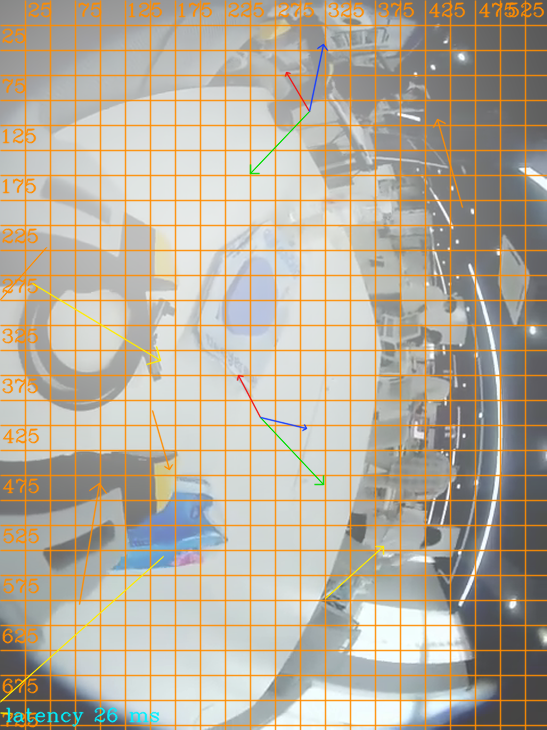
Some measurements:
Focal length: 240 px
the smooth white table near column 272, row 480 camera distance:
0.34 metres
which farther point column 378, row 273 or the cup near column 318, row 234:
point column 378, row 273
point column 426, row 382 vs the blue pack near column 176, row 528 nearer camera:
the blue pack near column 176, row 528
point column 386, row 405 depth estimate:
2.42 metres
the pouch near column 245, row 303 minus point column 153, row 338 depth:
0.10 metres
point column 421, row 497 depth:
2.05 metres
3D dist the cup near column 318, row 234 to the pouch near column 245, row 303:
0.15 metres
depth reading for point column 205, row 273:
0.23 metres
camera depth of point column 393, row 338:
2.71 metres
